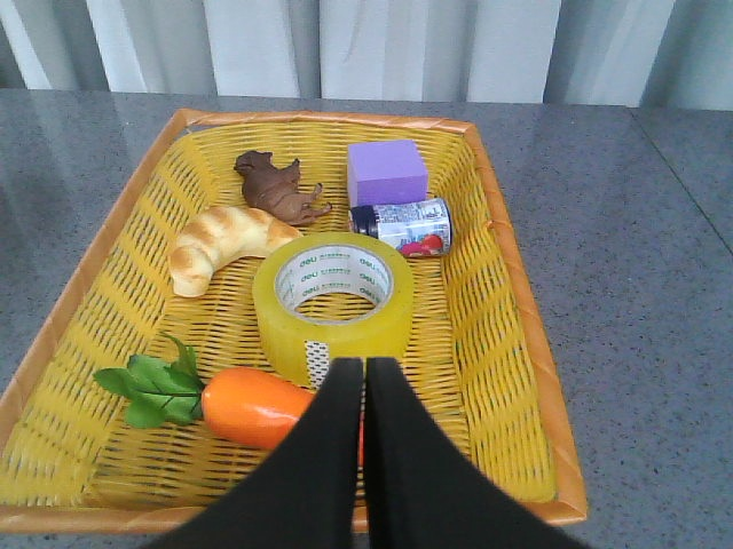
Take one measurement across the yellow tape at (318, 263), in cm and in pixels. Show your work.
Real size ≈ 10.2 cm
Opposite edges: (258, 320), (413, 293)
Size in pixels = sqrt((413 - 258)^2 + (320 - 293)^2) = 157 px
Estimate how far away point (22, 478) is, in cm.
27.0
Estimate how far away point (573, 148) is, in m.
0.628
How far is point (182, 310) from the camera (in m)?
0.416
